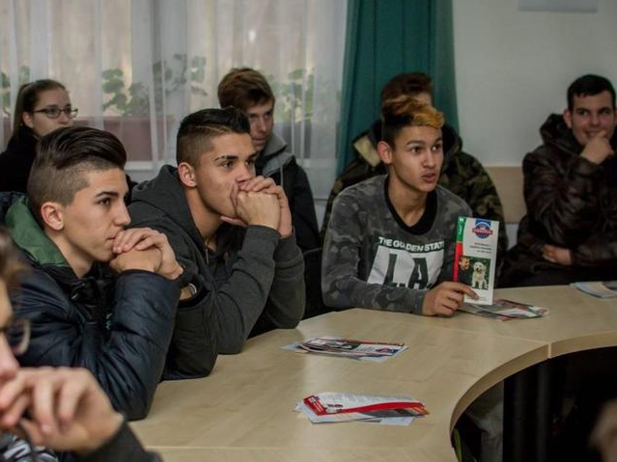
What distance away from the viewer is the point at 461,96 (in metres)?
5.54

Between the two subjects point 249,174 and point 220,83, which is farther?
point 220,83

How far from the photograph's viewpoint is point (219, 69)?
206 inches

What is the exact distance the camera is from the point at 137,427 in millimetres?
2064

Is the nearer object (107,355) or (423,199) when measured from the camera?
(107,355)

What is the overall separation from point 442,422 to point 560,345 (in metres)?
0.88

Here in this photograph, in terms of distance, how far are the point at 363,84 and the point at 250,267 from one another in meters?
2.68

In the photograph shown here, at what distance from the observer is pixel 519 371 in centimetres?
295

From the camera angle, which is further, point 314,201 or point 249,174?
point 314,201

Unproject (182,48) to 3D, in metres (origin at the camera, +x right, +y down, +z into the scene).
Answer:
(-0.64, -0.92, 5.20)

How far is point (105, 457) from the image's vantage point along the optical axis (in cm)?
138

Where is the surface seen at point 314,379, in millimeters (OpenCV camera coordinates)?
(13, 346, 2429)

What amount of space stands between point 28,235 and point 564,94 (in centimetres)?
392

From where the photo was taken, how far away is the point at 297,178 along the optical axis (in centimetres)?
490

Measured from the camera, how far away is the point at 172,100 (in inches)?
206

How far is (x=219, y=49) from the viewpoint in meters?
5.22

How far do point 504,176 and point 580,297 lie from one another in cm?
208

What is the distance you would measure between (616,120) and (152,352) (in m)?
3.63

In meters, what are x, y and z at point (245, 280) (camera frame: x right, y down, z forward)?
(-0.17, 0.13, 2.76)

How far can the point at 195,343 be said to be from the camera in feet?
7.82

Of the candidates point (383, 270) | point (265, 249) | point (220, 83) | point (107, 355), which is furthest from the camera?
point (220, 83)

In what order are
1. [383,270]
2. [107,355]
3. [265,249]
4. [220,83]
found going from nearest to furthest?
1. [107,355]
2. [265,249]
3. [383,270]
4. [220,83]

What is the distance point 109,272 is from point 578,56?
3.80m
